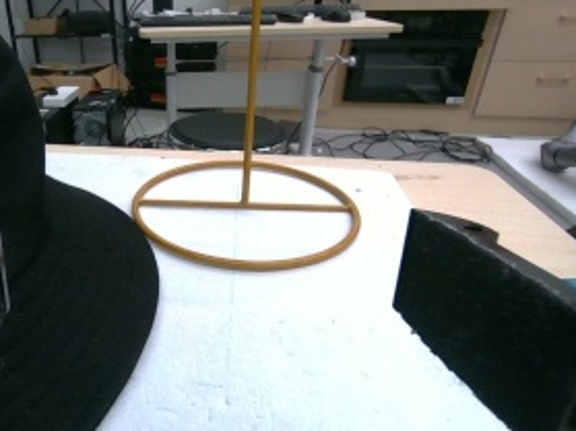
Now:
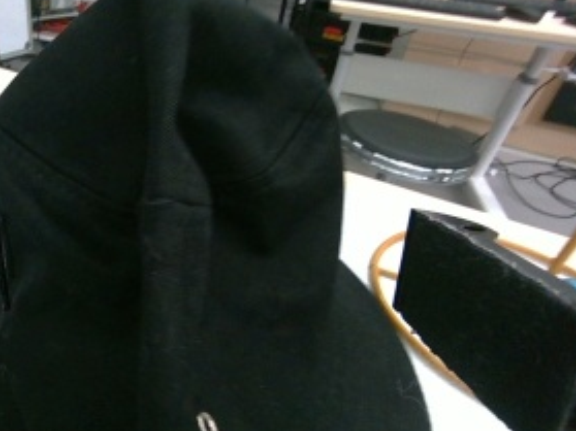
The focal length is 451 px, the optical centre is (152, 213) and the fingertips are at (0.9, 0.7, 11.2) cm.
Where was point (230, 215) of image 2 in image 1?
out of view
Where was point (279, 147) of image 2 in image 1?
out of view
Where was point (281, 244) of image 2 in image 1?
out of view
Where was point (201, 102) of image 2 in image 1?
out of view
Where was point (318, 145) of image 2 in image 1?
[2, 84]
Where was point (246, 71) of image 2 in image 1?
out of view
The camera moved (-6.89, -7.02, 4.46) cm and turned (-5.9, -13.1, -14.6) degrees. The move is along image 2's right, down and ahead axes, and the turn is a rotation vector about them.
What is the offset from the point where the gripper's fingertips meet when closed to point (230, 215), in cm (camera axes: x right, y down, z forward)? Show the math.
In image 1: out of view, so can't triangulate
Depth by eye ≈ 16.5 cm
Right of the camera = (x − centre x) × depth / focal length = (230 − 152) × 16.5 / 451 = 2.9 cm
Down from the camera = (y − centre y) × depth / focal length = (215 − 213) × 16.5 / 451 = 0.1 cm
Offset = (right, down, depth) − fingertips = (2.9, 0.1, 16.5) − (0.9, 0.7, 11.2) = (2.0, -0.6, 5.3) cm
Would closing now pinch that exact spot? no
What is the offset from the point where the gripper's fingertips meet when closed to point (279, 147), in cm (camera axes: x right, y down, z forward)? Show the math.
In image 1: out of view, so can't triangulate
Depth by eye ≈ 17.5 cm
Right of the camera = (x − centre x) × depth / focal length = (279 − 152) × 17.5 / 451 = 4.9 cm
Down from the camera = (y − centre y) × depth / focal length = (147 − 213) × 17.5 / 451 = -2.6 cm
Offset = (right, down, depth) − fingertips = (4.9, -2.6, 17.5) − (0.9, 0.7, 11.2) = (4.0, -3.3, 6.3) cm
Would closing now pinch that exact spot? no
